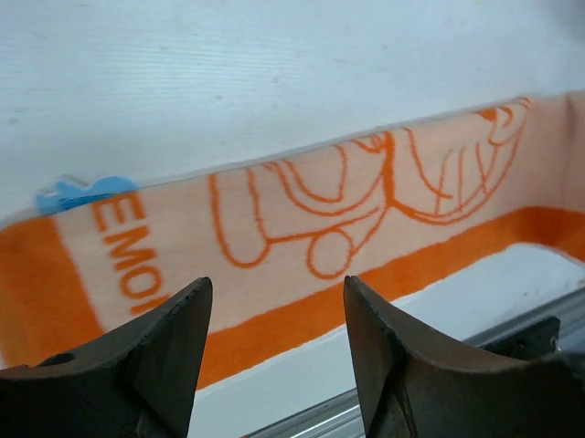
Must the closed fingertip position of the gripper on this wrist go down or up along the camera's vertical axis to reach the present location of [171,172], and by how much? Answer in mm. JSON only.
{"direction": "up", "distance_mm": 58}

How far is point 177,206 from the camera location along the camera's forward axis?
23.6 centimetres

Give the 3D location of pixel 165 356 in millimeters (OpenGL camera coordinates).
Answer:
(-34, -35, -92)

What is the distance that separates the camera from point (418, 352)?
73 mm

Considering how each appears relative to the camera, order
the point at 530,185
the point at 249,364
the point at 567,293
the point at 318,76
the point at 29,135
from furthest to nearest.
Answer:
the point at 567,293, the point at 530,185, the point at 249,364, the point at 318,76, the point at 29,135

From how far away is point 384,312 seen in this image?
102mm

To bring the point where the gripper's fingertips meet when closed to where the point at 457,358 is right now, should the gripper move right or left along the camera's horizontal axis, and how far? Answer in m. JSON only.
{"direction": "right", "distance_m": 0.039}

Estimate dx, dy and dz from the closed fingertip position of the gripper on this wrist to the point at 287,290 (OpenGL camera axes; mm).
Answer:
(-1, -32, -144)

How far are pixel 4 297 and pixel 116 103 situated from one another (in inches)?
5.13

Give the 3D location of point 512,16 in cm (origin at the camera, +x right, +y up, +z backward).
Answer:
(20.8, 20.0, -34.3)

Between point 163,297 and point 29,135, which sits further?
point 163,297

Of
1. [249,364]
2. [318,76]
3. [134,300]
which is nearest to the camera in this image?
[134,300]

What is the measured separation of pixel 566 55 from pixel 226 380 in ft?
1.615

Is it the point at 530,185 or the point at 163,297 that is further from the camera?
the point at 530,185

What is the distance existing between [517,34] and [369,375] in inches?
15.58

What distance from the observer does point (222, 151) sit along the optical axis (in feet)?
0.828

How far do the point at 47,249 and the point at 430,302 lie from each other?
1.174 feet

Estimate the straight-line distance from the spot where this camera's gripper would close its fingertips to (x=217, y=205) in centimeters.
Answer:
11.5

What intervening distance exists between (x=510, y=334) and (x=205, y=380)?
0.410 metres

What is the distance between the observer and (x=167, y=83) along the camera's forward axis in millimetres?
226

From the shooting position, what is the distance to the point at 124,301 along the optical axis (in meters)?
0.240

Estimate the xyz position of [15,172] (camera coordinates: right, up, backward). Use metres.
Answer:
(-0.163, 0.029, -0.203)

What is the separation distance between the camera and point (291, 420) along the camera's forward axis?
13.79 inches

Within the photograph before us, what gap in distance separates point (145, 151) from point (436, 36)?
0.262m

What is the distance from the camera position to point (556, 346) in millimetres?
538

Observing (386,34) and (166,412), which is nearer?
(166,412)

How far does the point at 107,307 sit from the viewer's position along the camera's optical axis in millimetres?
236
